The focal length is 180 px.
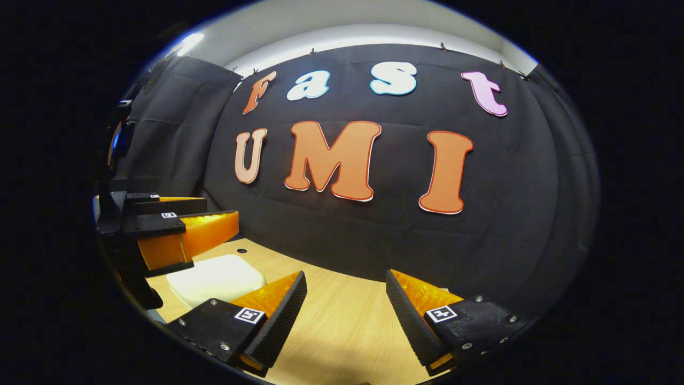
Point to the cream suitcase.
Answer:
(214, 278)

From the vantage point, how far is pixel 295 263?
71.5cm

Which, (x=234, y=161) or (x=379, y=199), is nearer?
(x=379, y=199)

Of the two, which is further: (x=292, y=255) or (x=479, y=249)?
(x=292, y=255)

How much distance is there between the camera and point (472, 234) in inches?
18.41

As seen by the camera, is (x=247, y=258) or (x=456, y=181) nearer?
(x=456, y=181)

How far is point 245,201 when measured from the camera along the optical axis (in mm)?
800

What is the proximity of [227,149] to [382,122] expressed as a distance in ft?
2.925

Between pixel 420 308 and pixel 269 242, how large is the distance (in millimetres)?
842

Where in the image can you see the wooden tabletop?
(342,331)

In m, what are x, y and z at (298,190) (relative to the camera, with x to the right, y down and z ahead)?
(-0.187, -0.033, 0.674)

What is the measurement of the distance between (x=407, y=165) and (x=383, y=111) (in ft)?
0.770

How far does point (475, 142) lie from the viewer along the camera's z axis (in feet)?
1.401

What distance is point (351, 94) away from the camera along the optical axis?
560mm

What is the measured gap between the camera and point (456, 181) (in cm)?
47.0

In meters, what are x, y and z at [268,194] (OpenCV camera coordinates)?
(-0.351, -0.015, 0.737)

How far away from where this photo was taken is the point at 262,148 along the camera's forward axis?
72.4cm

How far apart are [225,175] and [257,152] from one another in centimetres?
32.9

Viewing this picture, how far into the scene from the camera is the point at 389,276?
0.444 ft
